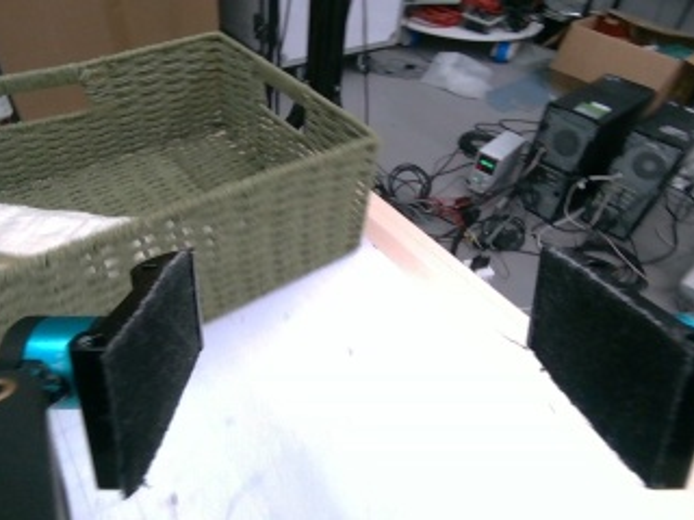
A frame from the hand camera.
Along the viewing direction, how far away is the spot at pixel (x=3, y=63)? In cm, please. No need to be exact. Seen from the camera, the spot at pixel (x=3, y=63) lies at a depth of 143 centimeters.
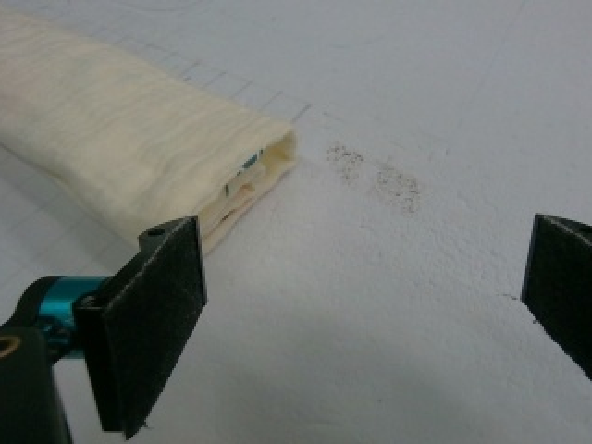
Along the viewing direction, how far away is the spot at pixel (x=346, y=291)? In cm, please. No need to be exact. Seen from the camera, the spot at pixel (x=346, y=291) lies at a depth of 15 centimeters.
